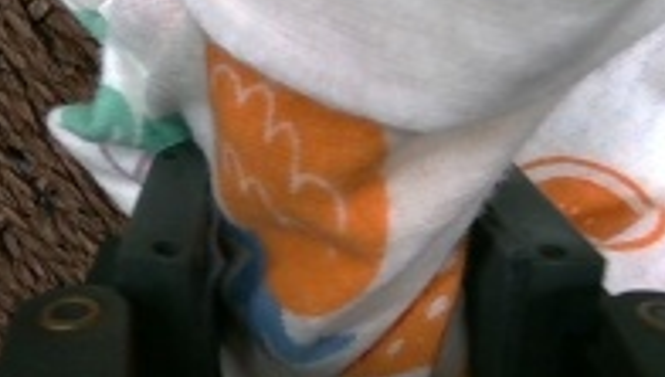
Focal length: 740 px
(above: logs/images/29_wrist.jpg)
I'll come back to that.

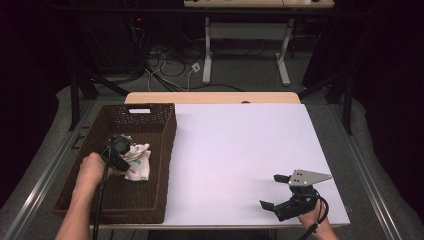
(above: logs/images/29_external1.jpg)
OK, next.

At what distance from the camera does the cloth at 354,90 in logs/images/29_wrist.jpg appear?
Depth: 6.9 centimetres.
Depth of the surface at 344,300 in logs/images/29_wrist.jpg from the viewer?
Estimated at 8.1 centimetres.
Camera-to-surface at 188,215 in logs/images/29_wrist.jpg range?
Estimated at 8.7 centimetres.
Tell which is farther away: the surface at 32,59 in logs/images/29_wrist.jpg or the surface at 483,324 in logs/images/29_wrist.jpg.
Looks like the surface at 32,59 in logs/images/29_wrist.jpg.
